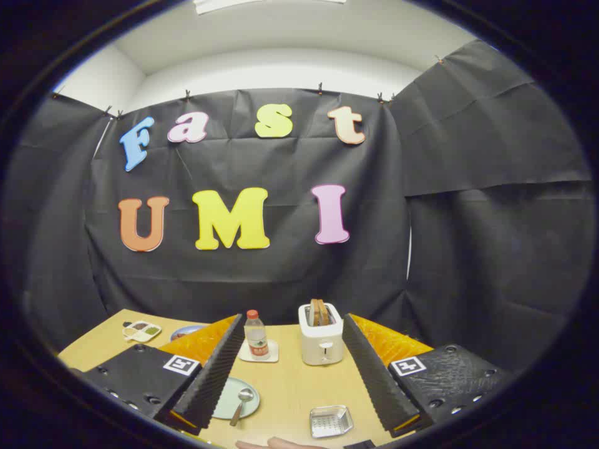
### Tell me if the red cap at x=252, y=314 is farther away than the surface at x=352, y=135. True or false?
False

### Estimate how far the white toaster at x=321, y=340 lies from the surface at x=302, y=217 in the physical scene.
61.0 cm

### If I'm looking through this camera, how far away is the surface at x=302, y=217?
91.6 cm

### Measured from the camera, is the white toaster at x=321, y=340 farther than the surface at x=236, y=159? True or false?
False

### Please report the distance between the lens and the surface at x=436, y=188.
72.0 cm

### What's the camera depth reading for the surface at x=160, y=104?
81.7 cm

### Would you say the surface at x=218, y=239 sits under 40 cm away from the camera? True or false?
False

